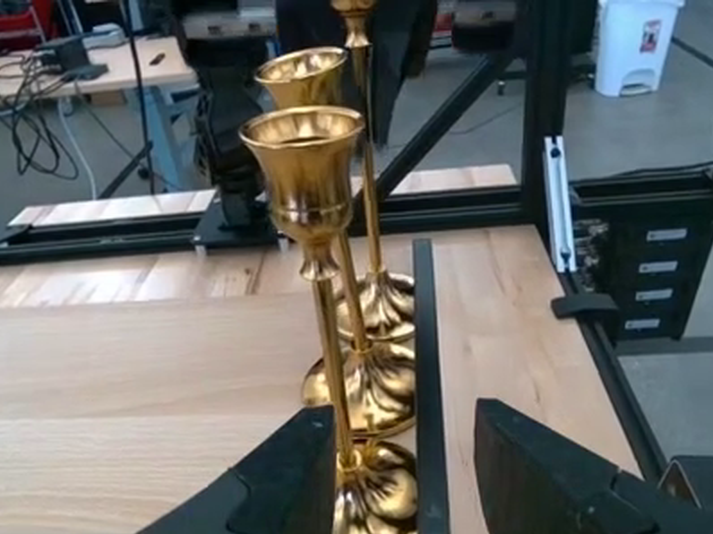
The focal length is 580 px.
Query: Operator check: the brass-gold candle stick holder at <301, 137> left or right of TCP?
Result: Left, judging by the image.
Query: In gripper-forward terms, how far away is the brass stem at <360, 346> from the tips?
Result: About 16.3 cm, forward only.
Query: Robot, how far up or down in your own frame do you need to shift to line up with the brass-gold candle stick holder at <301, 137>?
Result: Just 5.1 cm up.
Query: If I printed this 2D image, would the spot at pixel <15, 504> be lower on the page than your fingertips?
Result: Yes.
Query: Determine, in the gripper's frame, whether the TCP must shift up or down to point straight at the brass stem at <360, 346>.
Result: Move down.
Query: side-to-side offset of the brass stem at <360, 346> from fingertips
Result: Looks like 0.8 cm left.
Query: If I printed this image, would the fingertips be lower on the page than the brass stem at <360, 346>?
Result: Yes.
